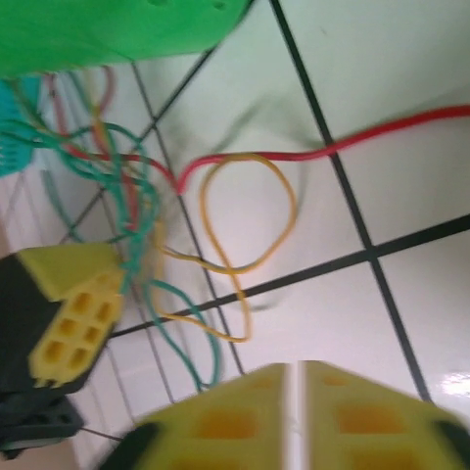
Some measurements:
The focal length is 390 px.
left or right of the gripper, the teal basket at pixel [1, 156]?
left
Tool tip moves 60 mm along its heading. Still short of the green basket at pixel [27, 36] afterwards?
no
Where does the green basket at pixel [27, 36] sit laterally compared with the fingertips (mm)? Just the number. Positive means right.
-61
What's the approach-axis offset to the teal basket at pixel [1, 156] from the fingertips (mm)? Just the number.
272
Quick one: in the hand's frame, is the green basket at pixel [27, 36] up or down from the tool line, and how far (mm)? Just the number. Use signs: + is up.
75
